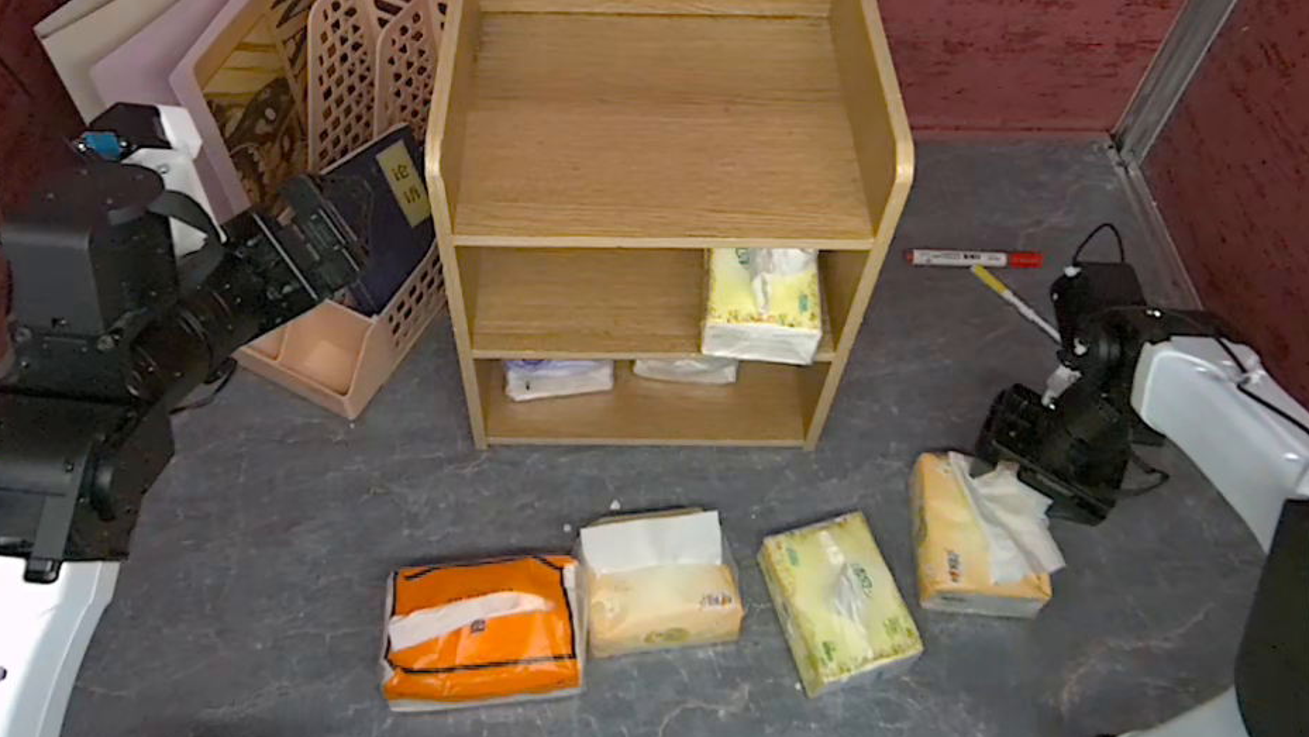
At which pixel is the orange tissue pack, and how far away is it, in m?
(495, 627), 0.790 m
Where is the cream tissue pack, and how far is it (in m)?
(662, 581), 0.838 m
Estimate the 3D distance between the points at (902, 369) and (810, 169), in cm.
36.0
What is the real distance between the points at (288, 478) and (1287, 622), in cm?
77.6
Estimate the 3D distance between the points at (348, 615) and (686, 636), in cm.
29.0
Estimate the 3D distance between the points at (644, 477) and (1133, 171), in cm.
76.4
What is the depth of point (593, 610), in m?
0.824
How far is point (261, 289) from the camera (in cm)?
56.5
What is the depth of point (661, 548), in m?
0.844
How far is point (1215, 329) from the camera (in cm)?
65.4
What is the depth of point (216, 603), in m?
0.878
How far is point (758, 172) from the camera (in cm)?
76.5
